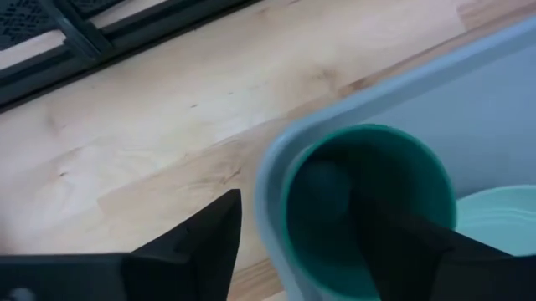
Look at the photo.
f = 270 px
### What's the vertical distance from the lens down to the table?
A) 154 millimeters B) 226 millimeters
B

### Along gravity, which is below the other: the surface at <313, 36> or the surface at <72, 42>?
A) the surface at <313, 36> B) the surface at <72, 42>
A

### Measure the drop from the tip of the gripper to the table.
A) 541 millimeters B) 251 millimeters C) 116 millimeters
C

